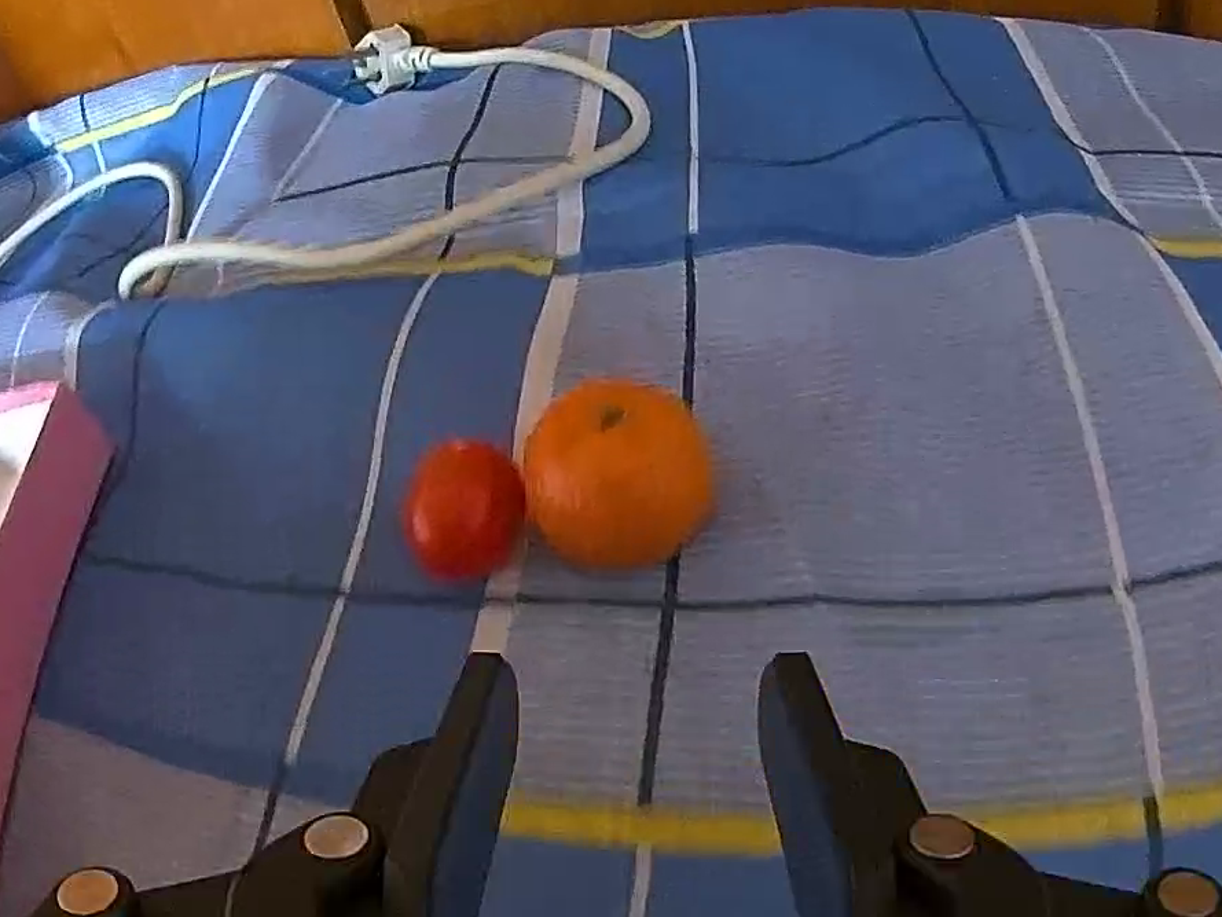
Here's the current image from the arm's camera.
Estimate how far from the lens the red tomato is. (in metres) Somewhere near 0.17 m.
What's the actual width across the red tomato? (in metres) Roughly 0.03 m.
